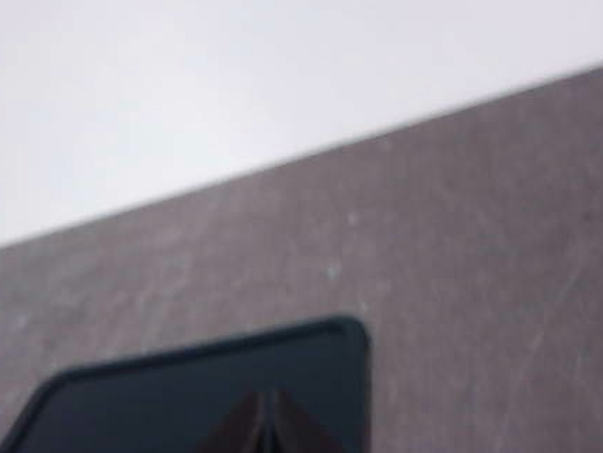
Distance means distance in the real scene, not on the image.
Please determine how far apart point (540, 114) and point (117, 216) are.

19.8 inches

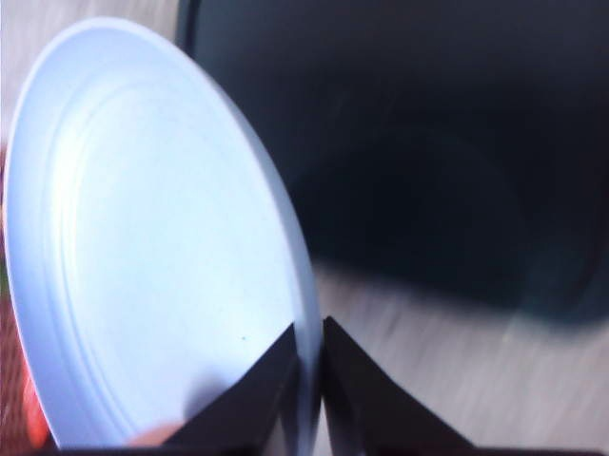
Please determine how far apart point (571, 166) and point (365, 391) are.

4.8 inches

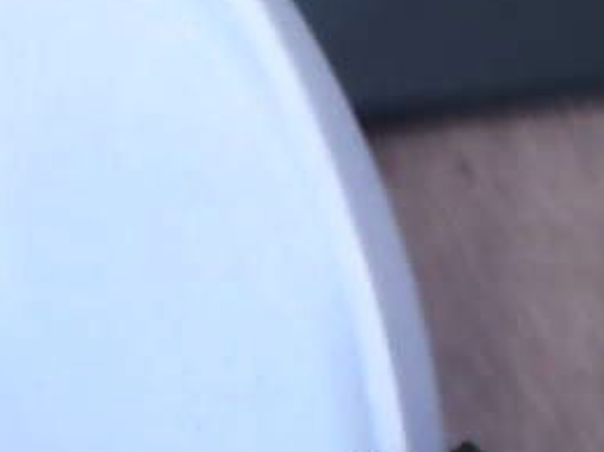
Please determine how far apart point (122, 415) and point (357, 390) are.

2.3 inches

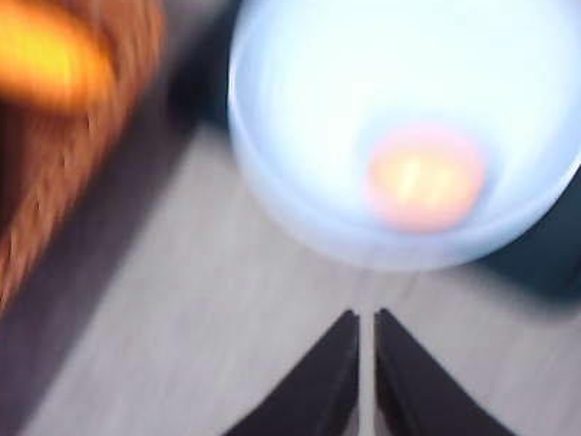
Please determine how far apart point (540, 250) and point (507, 225) are.

1.4 inches

